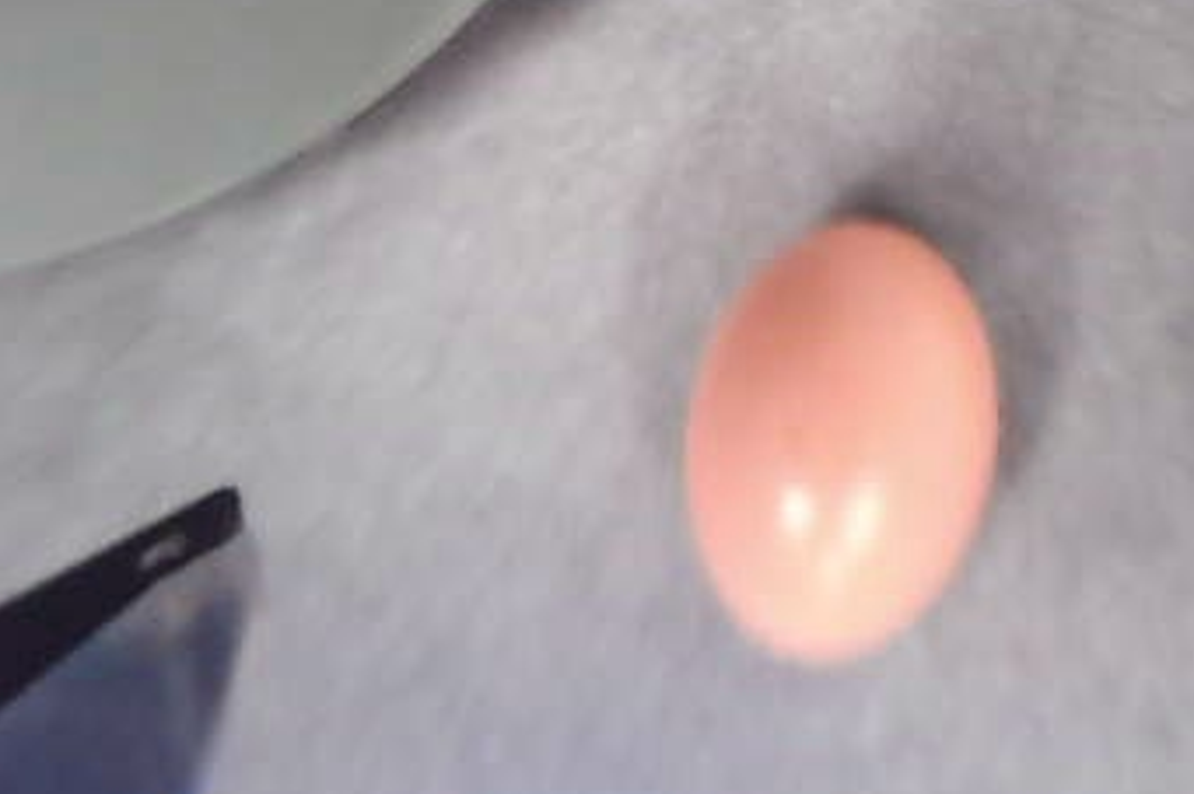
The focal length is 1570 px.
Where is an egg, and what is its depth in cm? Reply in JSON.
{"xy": [845, 390], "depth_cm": 21.2}
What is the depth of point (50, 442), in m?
0.259
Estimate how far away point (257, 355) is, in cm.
25.6
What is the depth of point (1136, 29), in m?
0.245
